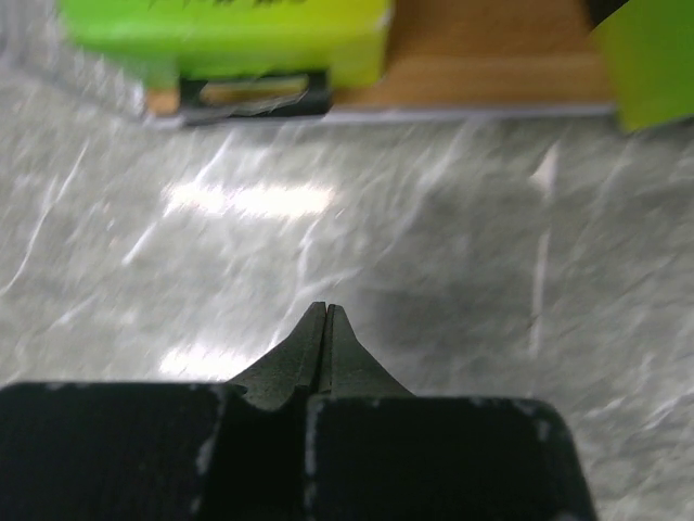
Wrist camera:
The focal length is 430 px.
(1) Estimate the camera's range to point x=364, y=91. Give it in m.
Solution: 0.175 m
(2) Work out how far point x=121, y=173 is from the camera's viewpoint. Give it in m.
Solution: 0.194 m
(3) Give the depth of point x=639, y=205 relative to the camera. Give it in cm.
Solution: 19.0 cm
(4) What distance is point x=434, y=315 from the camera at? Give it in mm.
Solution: 198 mm
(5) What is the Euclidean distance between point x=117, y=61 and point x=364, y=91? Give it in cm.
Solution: 9.1 cm
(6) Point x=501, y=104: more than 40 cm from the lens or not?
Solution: No
